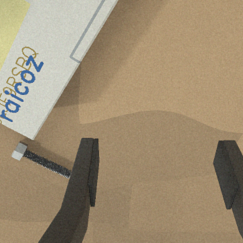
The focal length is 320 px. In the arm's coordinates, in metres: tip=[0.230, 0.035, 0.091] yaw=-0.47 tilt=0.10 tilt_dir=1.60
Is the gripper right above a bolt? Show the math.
Bolt: pixel (40, 159)
Where the gripper would land: (153, 63)
Error right in the image ≈ -0.062 m
Error up in the image ≈ -0.059 m
Image right, in the arm's axes = (cos(yaw), sin(yaw)) = (cos(-0.47), sin(-0.47)) = (0.892, -0.453)
Image up, in the arm's axes = (-sin(yaw), cos(yaw)) = (0.453, 0.892)
Move = error right * image right + error up * image up = -0.062 * (0.892, -0.453) + (-0.059) * (0.453, 0.892) = (-0.082, -0.025) m
New position = tip + move = (0.230, 0.035) + (-0.082, -0.025) = (0.148, 0.010) m
Distance to move = sqrt((-0.082)^2 + (-0.025)^2) = 0.086 m
Lined up (within 0.02 m)? 0.086 >= 0.02, so no
